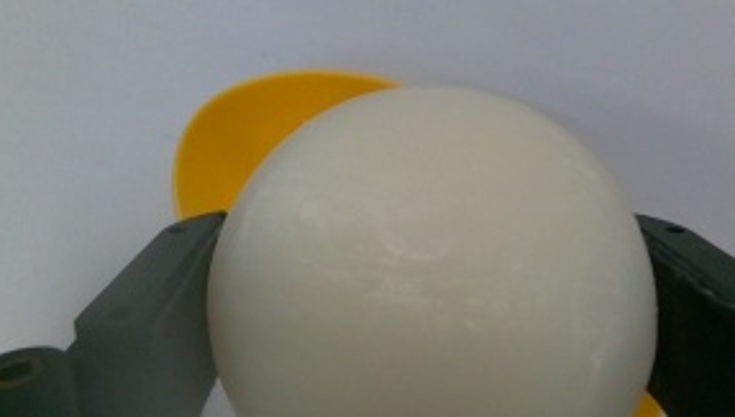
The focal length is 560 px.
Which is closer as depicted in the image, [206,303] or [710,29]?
[206,303]

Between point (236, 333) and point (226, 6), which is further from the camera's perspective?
point (226, 6)

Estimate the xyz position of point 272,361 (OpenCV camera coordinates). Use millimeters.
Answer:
(-13, 21, 74)

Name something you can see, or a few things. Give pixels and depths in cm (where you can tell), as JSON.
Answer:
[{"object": "white ball", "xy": [431, 300], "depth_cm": 7.0}, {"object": "orange bowl", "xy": [257, 141]}]

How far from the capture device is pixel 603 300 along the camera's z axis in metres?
0.073

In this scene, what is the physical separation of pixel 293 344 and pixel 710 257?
6.1 cm

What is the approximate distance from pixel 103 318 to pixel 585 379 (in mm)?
60

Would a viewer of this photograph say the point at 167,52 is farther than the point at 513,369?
Yes

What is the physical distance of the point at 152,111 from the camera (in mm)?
214

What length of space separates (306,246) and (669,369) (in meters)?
0.056

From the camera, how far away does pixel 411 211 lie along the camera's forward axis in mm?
74

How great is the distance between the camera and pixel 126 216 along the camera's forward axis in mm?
202

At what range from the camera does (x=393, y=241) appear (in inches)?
2.86

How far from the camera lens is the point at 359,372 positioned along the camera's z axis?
0.071 m

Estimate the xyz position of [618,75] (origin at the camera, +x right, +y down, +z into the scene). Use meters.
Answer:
(0.090, -0.048, 0.199)

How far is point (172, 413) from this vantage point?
0.236 ft

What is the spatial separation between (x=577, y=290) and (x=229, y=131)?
109 mm

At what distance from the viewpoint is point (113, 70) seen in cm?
22.1
